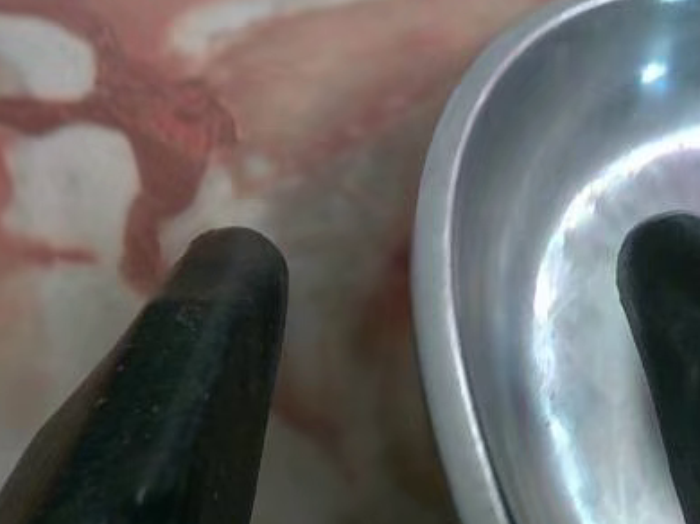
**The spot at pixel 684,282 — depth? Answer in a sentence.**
The distance from the camera to the spot at pixel 684,282 is 8.1 cm.

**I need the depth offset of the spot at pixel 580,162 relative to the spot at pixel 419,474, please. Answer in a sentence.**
Seen from the camera, the spot at pixel 580,162 lies further off than the spot at pixel 419,474 by about 3.7 cm.

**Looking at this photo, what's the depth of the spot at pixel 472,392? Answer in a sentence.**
The distance between the camera and the spot at pixel 472,392 comes out to 9.0 cm.

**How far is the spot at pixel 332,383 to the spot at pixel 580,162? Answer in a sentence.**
Measured point to point, the spot at pixel 332,383 and the spot at pixel 580,162 are 7.4 cm apart.

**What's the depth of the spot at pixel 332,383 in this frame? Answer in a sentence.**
Seen from the camera, the spot at pixel 332,383 lies at a depth of 12.3 cm.

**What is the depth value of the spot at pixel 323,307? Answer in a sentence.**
Seen from the camera, the spot at pixel 323,307 lies at a depth of 13.0 cm.

